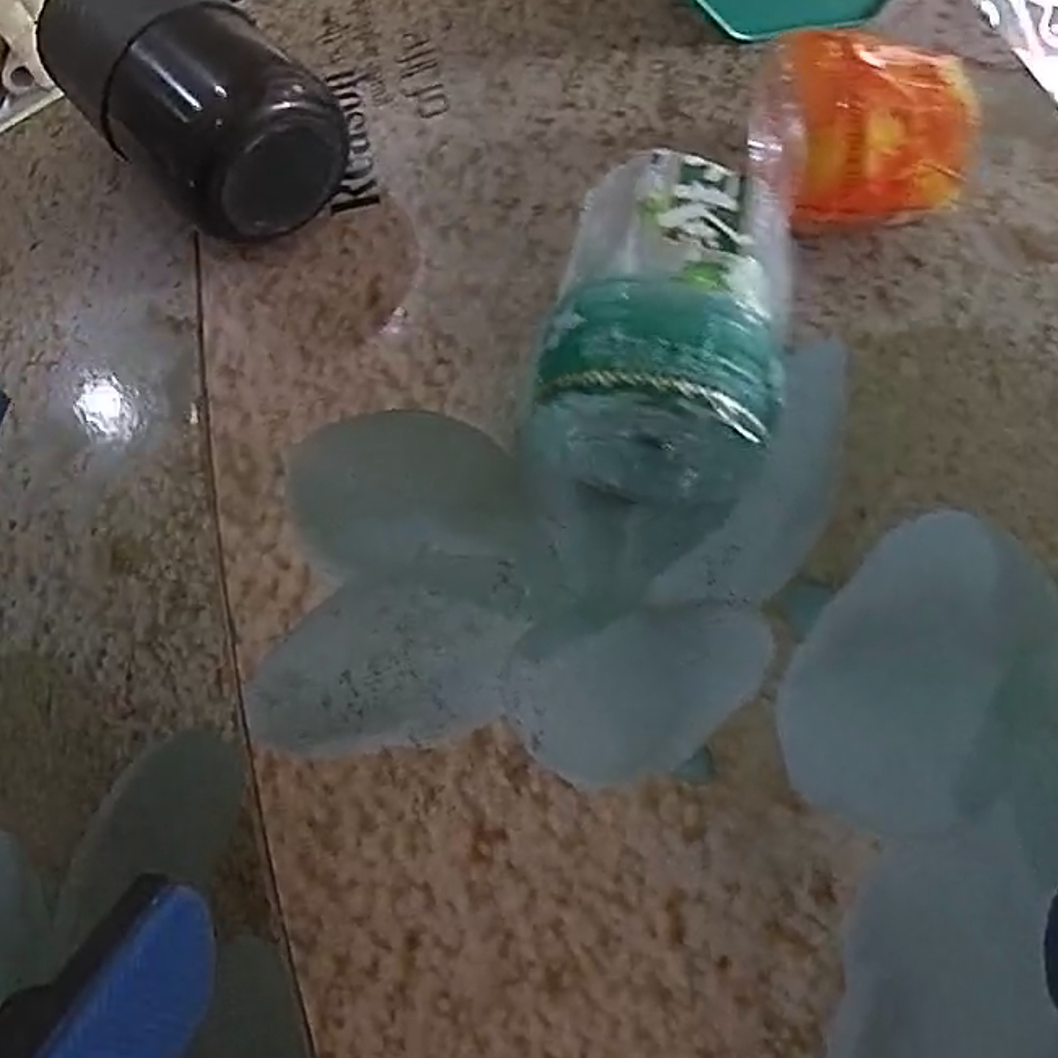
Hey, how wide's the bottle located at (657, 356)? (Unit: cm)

Best guess: 5.8 cm.

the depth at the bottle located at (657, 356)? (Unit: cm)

I'd say 22.9 cm.

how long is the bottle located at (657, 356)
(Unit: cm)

It's about 9.4 cm long.

